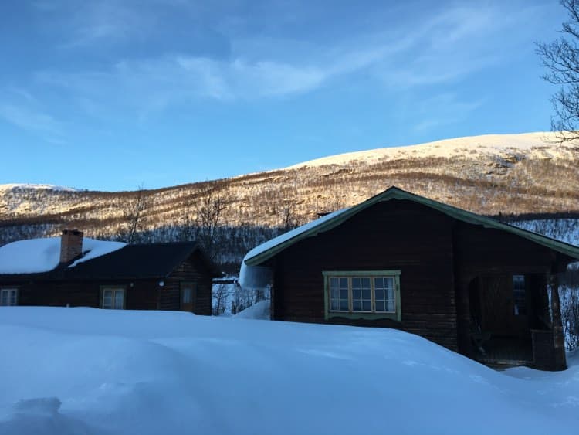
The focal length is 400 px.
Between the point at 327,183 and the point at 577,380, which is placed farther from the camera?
the point at 327,183

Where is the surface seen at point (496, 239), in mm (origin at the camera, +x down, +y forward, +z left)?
(590, 11023, -5662)

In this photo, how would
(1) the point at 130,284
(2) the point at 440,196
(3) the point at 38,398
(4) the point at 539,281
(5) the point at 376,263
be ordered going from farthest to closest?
(2) the point at 440,196 → (1) the point at 130,284 → (4) the point at 539,281 → (5) the point at 376,263 → (3) the point at 38,398

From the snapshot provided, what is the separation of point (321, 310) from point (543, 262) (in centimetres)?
616

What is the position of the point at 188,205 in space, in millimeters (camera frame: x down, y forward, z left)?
(-1801, 62750, 15666)

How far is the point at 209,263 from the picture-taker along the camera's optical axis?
71.8 feet

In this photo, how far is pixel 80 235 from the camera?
2156 centimetres

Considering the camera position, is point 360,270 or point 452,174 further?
point 452,174

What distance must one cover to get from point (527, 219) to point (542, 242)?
3554 cm

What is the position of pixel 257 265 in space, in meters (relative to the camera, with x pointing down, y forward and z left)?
(1.50, 12.66, 1.01)

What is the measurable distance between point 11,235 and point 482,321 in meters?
68.5

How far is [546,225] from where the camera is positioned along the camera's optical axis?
128 ft

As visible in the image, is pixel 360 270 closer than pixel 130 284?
Yes

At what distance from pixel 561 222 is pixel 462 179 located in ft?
79.6

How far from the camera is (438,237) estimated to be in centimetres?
1138

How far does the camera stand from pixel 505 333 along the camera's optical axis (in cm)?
1557

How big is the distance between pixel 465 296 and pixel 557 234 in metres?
31.7

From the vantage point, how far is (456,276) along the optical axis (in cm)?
1131

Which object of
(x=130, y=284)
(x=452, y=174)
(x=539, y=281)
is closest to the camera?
(x=539, y=281)

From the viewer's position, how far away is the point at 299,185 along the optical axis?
68.5 meters

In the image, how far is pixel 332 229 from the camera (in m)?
12.4

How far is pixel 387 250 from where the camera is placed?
38.9 ft

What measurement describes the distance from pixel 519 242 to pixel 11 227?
75001 mm
